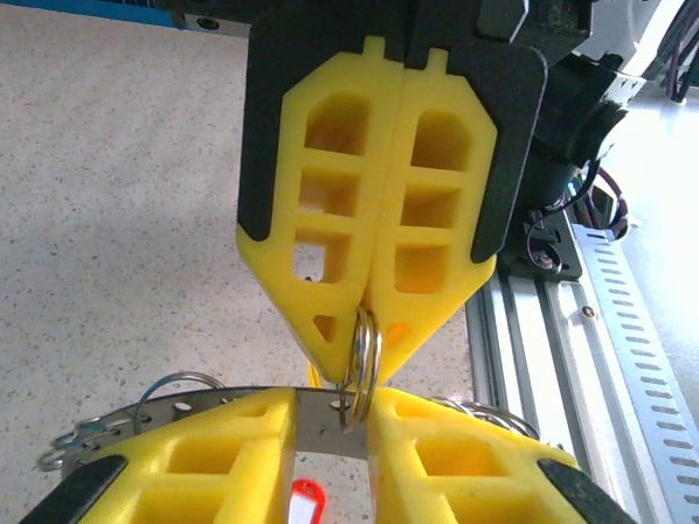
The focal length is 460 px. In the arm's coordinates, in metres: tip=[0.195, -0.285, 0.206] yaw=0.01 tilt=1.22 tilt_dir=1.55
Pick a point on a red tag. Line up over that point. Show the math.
Red tag: at (308, 495)
Where the gripper would land: (329, 417)
Gap right in the picture ≈ 0.003 m
Gap up in the picture ≈ 0.030 m (as if seen from straight overhead; perspective puts the point's pixel below the landing spot)
Picture right, in the arm's axes = (cos(yaw), sin(yaw)) = (cos(0.01), sin(0.01)) = (1.000, 0.010)
Picture up, in the arm's axes = (-sin(yaw), cos(yaw)) = (-0.010, 1.000)
Move = gap right × picture right + gap up × picture up = 0.003 × (1.000, 0.010) + 0.030 × (-0.010, 1.000) = (0.003, 0.030) m
Target = tip + move = (0.195, -0.285) + (0.003, 0.030) = (0.198, -0.255) m
Length of the move = √(0.003² + 0.030²) = 0.030 m
Already lined up (within 0.02 m)? 0.030 ≥ 0.02, so no
